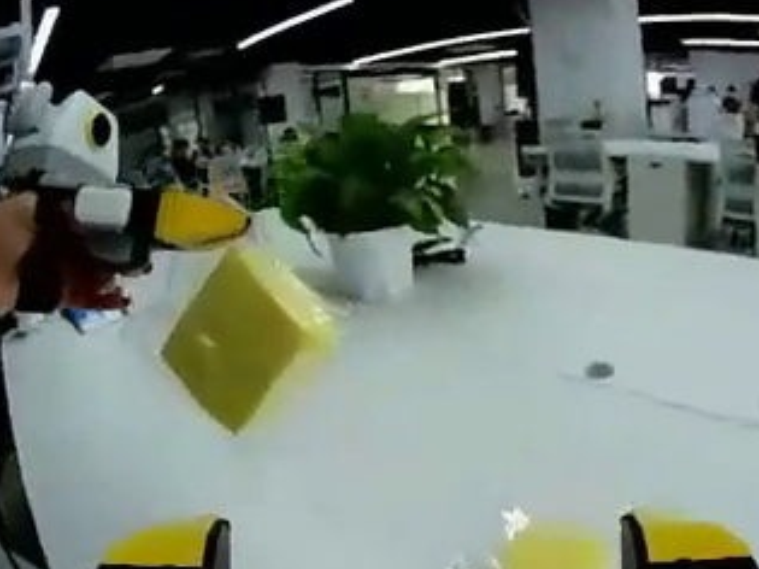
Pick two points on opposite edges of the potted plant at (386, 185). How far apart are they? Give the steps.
Actual size: about 27.8 cm
Edge pixels: (328, 234), (452, 131)
Size in the image = sqrt((452 - 328)^2 + (234 - 131)^2) = 161 px
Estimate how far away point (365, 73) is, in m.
5.63
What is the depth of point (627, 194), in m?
3.07
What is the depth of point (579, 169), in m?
3.27
